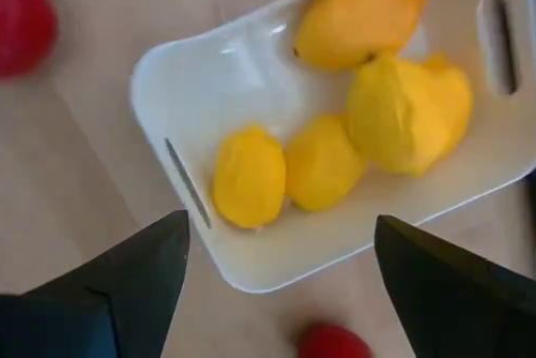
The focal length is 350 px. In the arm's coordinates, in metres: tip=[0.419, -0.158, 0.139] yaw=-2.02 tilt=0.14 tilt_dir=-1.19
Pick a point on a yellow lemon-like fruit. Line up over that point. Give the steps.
Yellow lemon-like fruit: pixel (324, 163)
Where the gripper would land: (256, 156)
Offset right in the image ≈ 0.040 m
Offset up in the image ≈ -0.005 m
Image right, in the arm's axes = (cos(yaw), sin(yaw)) = (cos(-2.02), sin(-2.02)) = (-0.434, -0.901)
Image up, in the arm's axes = (-sin(yaw), cos(yaw)) = (0.901, -0.434)
Move = offset right × image right + offset up × image up = 0.040 × (-0.434, -0.901) + (-0.005) × (0.901, -0.434) = (-0.022, -0.034) m
Goal = tip + move = (0.419, -0.158) + (-0.022, -0.034) = (0.397, -0.192) m
Length of the move = √((-0.022)² + (-0.034)²) = 0.040 m
Lined up already (within 0.02 m)? 0.040 ≥ 0.02, so no
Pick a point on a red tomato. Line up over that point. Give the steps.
Red tomato: pixel (330, 342)
Where the gripper would land: (256, 156)
Offset right in the image ≈ 0.063 m
Offset up in the image ≈ -0.160 m
Image right, in the arm's axes = (cos(yaw), sin(yaw)) = (cos(-2.02), sin(-2.02)) = (-0.434, -0.901)
Image up, in the arm's axes = (-sin(yaw), cos(yaw)) = (0.901, -0.434)
Move = offset right × image right + offset up × image up = 0.063 × (-0.434, -0.901) + (-0.160) × (0.901, -0.434) = (-0.172, 0.013) m
Goal = tip + move = (0.419, -0.158) + (-0.172, 0.013) = (0.247, -0.145) m
Length of the move = √((-0.172)² + 0.013²) = 0.172 m
Lined up already (within 0.02 m)? 0.172 ≥ 0.02, so no
